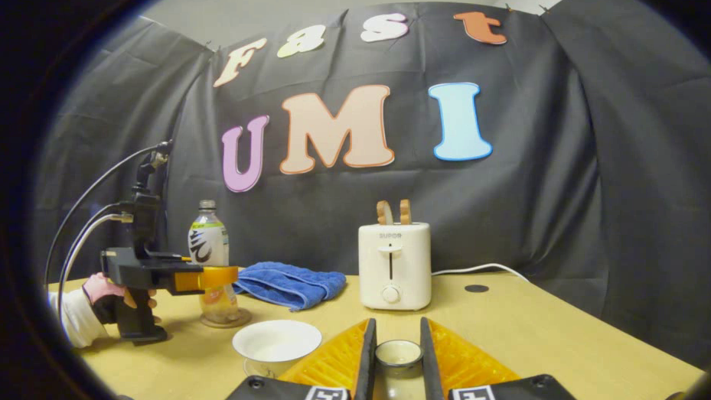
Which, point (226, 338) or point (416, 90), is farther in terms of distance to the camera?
point (416, 90)

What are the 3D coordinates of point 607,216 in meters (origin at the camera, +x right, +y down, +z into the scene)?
(0.707, 0.029, 0.424)

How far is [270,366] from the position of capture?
0.164 meters

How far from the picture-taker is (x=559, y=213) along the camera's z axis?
52.5 cm

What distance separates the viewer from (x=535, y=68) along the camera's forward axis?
0.587 m

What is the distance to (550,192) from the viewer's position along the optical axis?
539 millimetres

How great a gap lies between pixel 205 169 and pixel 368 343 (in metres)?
1.183

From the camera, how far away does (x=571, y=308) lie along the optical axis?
25.9 cm

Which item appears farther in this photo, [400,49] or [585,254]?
[400,49]

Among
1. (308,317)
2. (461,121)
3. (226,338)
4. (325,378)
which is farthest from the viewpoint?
(461,121)

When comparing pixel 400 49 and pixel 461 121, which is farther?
pixel 400 49

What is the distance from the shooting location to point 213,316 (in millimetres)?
319

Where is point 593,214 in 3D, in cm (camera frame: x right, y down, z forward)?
(67.9, 2.7, 46.3)

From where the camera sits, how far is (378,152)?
78.4 centimetres

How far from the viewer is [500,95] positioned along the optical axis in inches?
25.83

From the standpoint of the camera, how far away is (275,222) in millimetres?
878

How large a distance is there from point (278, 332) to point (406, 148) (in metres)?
0.689

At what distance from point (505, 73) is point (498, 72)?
1.02 inches

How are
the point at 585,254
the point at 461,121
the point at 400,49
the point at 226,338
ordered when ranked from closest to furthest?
the point at 226,338 < the point at 585,254 < the point at 461,121 < the point at 400,49

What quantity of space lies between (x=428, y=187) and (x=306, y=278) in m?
0.464

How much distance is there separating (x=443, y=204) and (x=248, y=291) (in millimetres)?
592

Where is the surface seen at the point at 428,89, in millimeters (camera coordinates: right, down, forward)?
(235, -449, 757)

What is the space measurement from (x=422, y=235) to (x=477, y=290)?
244mm
